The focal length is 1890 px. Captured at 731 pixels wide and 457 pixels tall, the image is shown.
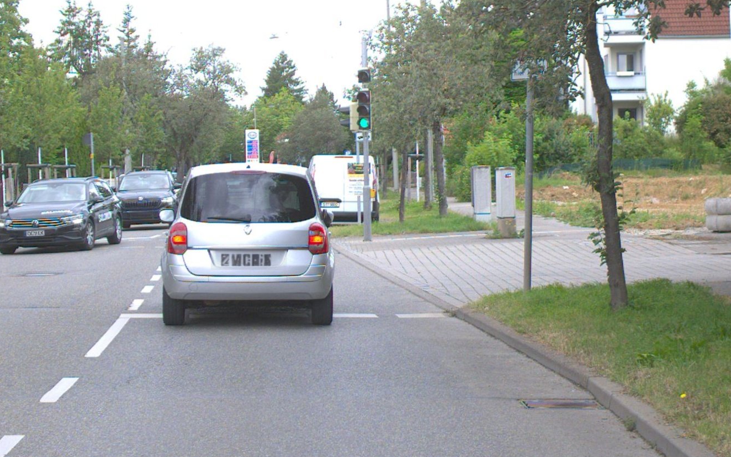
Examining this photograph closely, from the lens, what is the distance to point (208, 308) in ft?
58.8

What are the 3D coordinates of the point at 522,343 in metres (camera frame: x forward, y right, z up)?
(16.41, 1.36, -0.99)

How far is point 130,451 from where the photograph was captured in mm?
10232

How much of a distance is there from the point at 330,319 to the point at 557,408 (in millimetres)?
5695

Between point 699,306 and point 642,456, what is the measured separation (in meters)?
7.06

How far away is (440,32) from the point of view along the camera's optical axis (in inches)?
1952

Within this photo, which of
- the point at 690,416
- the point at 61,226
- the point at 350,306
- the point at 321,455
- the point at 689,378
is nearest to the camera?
the point at 321,455

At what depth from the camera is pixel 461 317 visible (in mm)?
19517

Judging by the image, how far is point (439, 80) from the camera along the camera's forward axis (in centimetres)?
4886

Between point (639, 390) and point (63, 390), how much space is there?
390 cm

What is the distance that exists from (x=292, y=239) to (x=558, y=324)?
256 centimetres

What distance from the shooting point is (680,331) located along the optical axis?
14.9 meters

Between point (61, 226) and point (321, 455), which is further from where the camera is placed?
point (61, 226)

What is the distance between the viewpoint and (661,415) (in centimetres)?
1111

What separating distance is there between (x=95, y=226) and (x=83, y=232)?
10.7 inches

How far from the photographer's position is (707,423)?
34.1 feet

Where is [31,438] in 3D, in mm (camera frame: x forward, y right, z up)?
(10737, -1897, -1184)

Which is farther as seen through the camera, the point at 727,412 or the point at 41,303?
the point at 41,303

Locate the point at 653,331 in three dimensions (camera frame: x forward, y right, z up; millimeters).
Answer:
(15012, 2284, -812)

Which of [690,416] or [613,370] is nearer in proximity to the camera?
[690,416]

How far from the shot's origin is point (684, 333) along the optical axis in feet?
48.6

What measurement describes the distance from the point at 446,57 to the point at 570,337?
29.8 meters

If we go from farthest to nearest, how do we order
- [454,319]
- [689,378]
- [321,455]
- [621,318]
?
[454,319] > [621,318] > [689,378] > [321,455]
